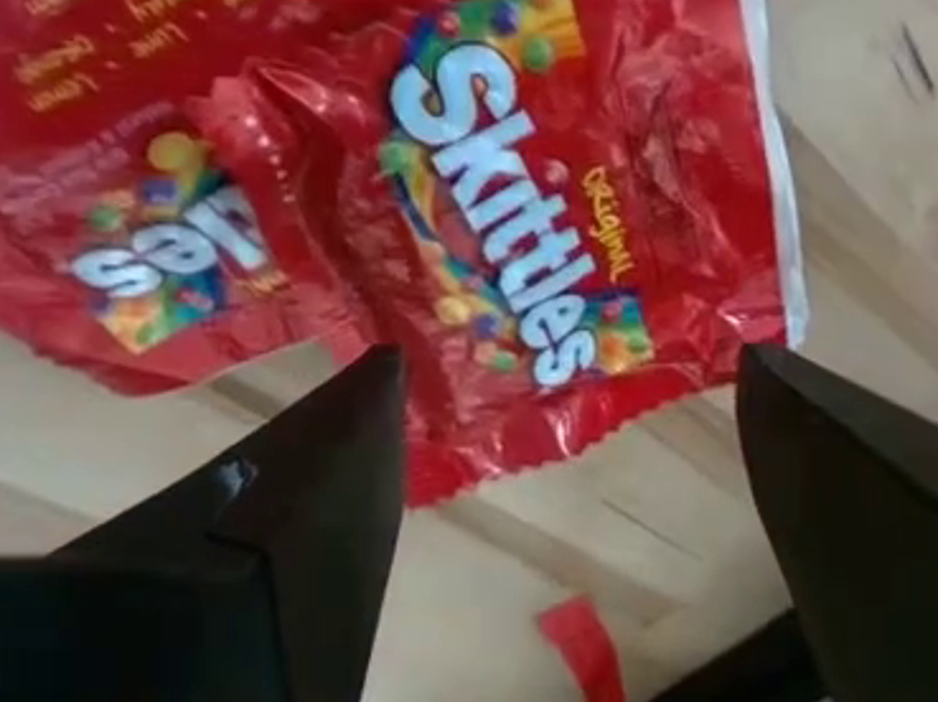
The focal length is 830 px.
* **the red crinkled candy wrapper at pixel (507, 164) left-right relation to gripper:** left
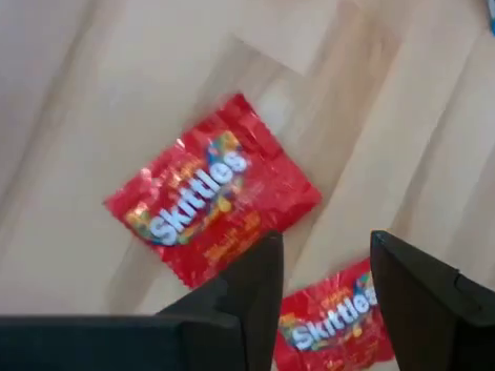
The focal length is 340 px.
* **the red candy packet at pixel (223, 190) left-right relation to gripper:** left
